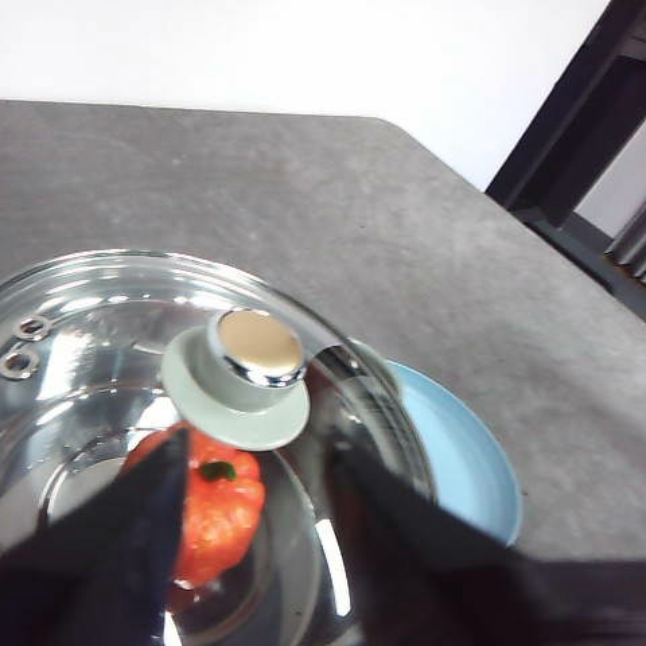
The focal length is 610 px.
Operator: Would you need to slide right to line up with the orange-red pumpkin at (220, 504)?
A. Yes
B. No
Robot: B
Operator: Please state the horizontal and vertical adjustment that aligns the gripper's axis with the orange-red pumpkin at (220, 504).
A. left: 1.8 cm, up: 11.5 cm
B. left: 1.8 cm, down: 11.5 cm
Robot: B
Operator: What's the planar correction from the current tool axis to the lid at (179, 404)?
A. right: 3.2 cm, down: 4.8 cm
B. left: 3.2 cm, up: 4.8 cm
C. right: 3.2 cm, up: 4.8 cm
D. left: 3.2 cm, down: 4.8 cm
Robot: D
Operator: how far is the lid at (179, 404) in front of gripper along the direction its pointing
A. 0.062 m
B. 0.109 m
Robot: B
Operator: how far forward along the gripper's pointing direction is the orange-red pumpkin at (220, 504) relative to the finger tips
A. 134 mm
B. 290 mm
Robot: A
